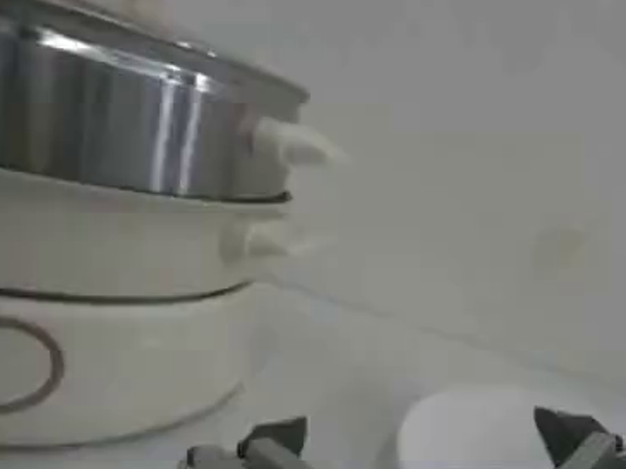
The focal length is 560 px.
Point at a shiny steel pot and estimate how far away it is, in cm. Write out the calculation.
Pixel: (6, 76)
Opposite edges: (58, 177), (92, 5)
Size in pixels = sqrt((92 - 58)**2 + (177 - 5)**2) = 175 px
Actual size ~ 7.7 cm
Distance from the camera = focal length * actual size / size in pixels = 560 * 7.7 / 175 = 24.6 cm
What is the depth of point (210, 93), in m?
0.285
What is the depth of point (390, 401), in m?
0.475
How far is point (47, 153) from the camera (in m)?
0.248
